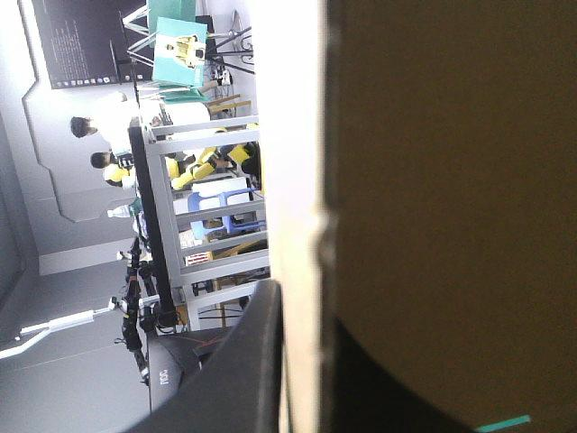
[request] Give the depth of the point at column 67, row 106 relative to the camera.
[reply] 4.22 m
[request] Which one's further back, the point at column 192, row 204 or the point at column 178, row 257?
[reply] the point at column 192, row 204
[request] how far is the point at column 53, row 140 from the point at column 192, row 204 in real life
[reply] 1.71 m
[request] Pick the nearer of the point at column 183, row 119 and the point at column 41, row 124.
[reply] the point at column 183, row 119
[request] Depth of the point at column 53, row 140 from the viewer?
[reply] 4.25 m
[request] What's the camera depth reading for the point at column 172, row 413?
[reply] 0.06 m
